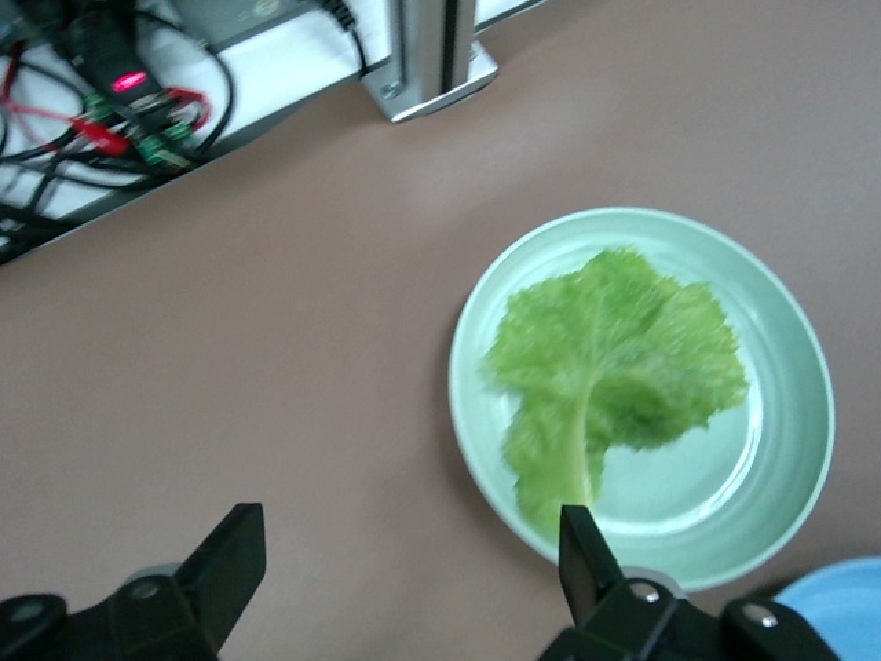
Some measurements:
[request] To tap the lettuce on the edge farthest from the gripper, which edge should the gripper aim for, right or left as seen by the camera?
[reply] right
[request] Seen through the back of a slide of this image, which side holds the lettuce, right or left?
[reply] left
